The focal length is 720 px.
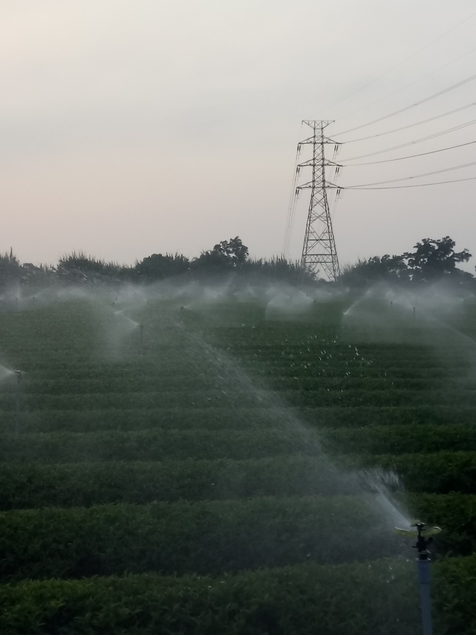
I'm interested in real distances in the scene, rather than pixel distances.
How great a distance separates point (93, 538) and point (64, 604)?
4.25ft

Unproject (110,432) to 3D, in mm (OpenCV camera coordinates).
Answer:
(-1814, 1637, 10273)

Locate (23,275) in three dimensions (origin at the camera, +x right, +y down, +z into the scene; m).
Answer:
(-15.74, -3.07, 52.88)

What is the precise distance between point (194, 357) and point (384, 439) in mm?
9697

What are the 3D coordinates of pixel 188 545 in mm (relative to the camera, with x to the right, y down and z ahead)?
(-429, 1957, 6199)

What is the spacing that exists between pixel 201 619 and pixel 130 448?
4.86 metres

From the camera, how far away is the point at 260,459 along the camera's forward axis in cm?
880

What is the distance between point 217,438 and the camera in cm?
995

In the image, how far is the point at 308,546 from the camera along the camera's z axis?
628 centimetres

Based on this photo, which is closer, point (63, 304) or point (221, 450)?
point (221, 450)

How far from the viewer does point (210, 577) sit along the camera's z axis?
5637 mm

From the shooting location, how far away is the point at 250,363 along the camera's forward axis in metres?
18.1

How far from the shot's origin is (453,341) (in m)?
23.6

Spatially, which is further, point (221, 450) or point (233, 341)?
point (233, 341)

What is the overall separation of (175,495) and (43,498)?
4.50ft

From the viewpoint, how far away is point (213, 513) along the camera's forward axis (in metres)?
6.66

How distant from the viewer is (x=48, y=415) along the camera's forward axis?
11555 mm

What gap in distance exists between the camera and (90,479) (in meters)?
7.94

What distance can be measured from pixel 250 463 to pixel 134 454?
173 cm

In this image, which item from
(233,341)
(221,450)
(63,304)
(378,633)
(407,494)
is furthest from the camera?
(63,304)

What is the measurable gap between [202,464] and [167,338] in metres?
15.1

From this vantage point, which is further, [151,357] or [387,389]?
[151,357]

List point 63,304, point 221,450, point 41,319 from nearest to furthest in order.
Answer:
1. point 221,450
2. point 41,319
3. point 63,304
